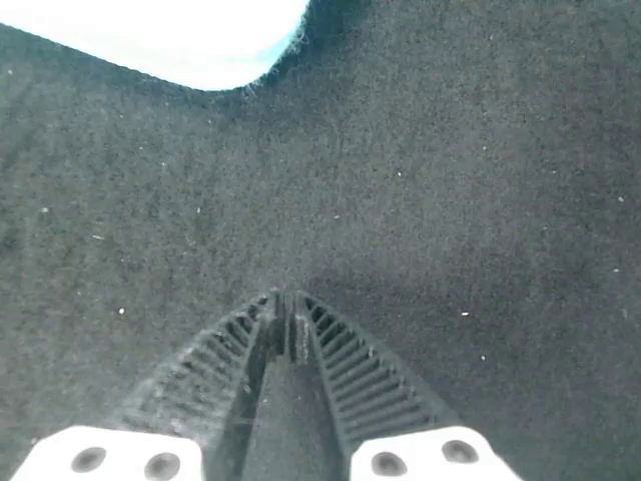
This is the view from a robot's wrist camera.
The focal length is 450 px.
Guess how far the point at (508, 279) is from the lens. Around 141 millimeters.
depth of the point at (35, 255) Around 140 millimeters.
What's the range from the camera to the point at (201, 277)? Around 139 millimeters.
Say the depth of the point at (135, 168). Around 141 millimeters.
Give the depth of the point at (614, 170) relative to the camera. Around 143 millimeters.
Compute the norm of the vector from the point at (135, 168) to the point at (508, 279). Around 120 millimeters.
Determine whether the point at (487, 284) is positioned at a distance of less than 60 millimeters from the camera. Nope.
